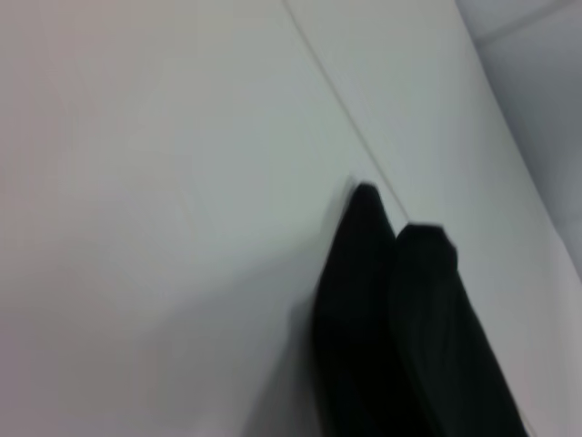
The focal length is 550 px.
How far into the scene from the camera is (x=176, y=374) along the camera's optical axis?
0.18 meters

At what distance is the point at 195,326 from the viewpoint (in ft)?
0.63

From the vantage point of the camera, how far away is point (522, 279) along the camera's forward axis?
632 mm

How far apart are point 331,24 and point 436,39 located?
0.32 m

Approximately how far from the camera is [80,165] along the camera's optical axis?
173mm

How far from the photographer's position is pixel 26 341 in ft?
0.46

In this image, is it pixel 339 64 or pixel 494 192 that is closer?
pixel 339 64

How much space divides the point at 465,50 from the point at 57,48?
0.73m

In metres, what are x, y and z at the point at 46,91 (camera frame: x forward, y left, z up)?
(0.172, 0.073, 0.040)

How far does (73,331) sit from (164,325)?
0.109 ft

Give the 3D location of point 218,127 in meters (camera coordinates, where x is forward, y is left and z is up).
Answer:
(0.240, 0.029, 0.040)

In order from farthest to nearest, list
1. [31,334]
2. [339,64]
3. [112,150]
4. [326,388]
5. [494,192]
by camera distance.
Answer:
[494,192] → [339,64] → [326,388] → [112,150] → [31,334]

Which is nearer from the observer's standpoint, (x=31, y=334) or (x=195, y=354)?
(x=31, y=334)

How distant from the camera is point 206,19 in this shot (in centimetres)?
26.1

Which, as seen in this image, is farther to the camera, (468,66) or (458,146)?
(468,66)

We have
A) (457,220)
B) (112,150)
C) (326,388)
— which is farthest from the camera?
(457,220)

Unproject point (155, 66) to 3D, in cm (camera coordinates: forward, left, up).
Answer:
(21.8, 5.1, 6.1)

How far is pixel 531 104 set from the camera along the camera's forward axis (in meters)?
0.89

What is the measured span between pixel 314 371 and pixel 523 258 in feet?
1.68

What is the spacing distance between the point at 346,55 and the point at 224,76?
0.549 feet

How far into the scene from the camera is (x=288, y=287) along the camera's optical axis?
24.6 cm

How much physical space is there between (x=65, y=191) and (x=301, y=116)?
0.17 m

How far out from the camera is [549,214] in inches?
38.31
